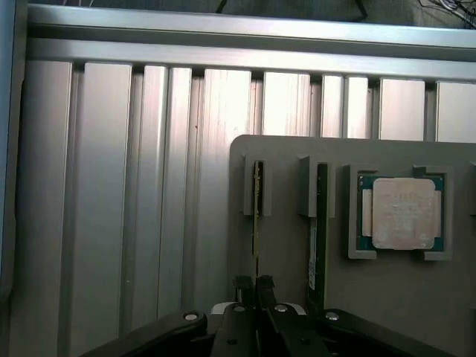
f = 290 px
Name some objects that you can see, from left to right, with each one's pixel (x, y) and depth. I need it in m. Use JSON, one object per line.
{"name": "computer processor chip", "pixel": [403, 211], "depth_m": 0.175}
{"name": "gray plastic tray", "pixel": [431, 299], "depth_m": 0.188}

